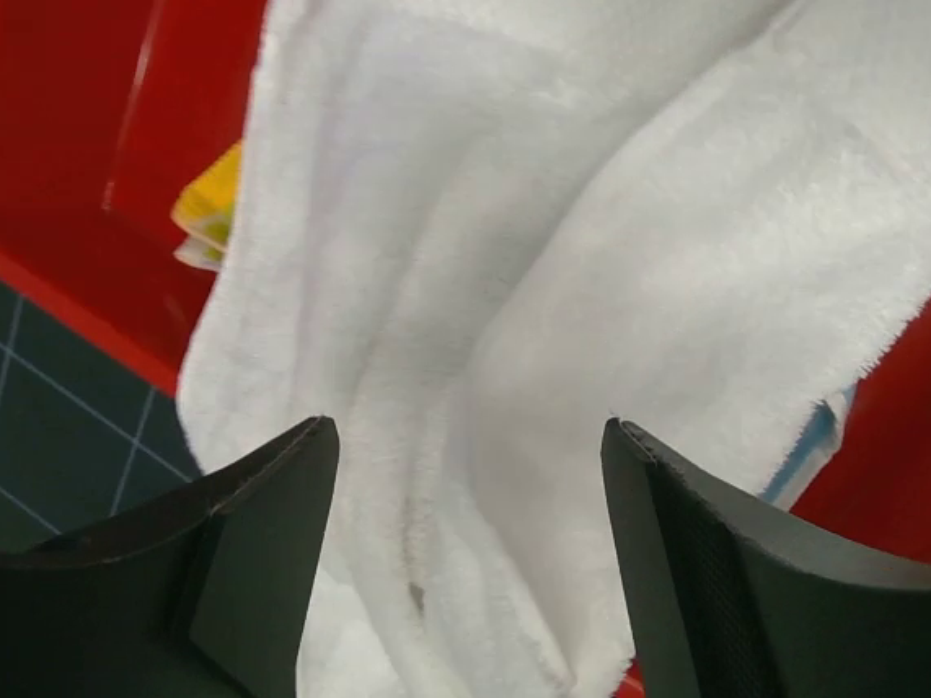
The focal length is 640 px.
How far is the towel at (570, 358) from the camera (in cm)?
22.8
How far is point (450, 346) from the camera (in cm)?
22.6
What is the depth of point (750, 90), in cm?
18.6
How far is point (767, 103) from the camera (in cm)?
18.6
